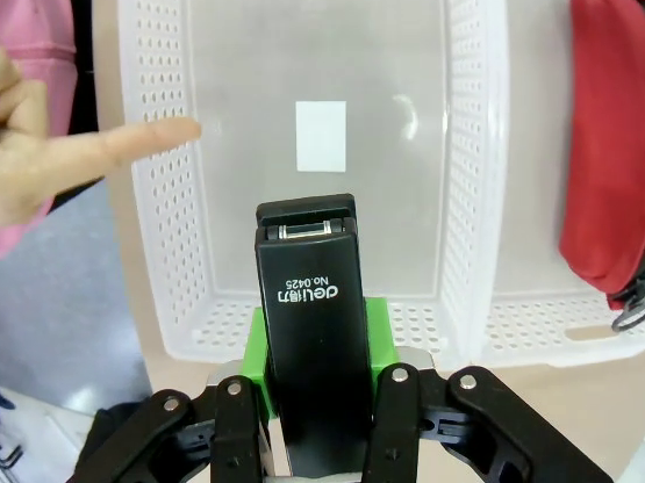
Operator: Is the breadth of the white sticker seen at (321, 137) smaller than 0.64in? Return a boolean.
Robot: False
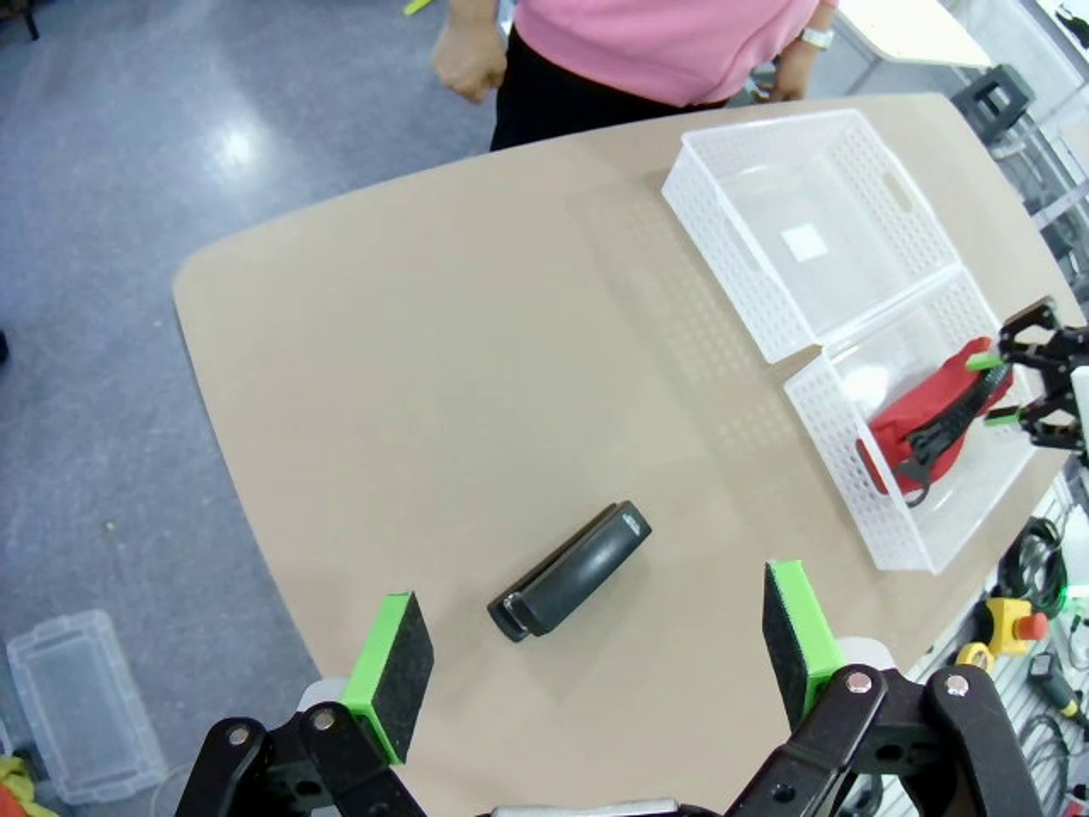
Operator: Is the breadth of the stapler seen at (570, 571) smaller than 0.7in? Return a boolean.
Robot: False
